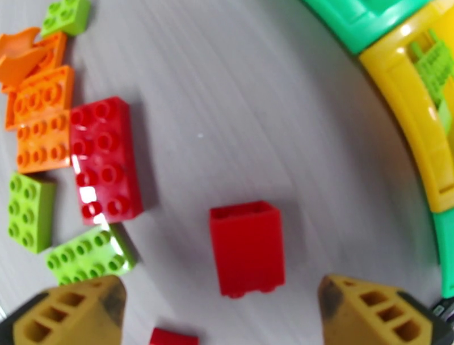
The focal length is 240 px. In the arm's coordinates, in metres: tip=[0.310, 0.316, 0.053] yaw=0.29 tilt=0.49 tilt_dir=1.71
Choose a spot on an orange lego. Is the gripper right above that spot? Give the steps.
Orange lego: pixel (43, 138)
Spot straight below the gripper: (228, 280)
Gap right in the image ≈ -0.106 m
Gap up in the image ≈ 0.071 m
Image right, in the arm's axes = (cos(yaw), sin(yaw)) = (cos(0.29), sin(0.29)) = (0.958, 0.286)
Image up, in the arm's axes = (-sin(yaw), cos(yaw)) = (-0.286, 0.958)
Move = gap right · image right + gap up · image up = -0.106 · (0.958, 0.286) + 0.071 · (-0.286, 0.958) = (-0.122, 0.038) m
New position = tip + move = (0.310, 0.316) + (-0.122, 0.038) = (0.188, 0.354) m
Length of the move = √((-0.122)² + 0.038²) = 0.128 m
Lined up (within 0.02 m)? 0.128 ≥ 0.02, so no
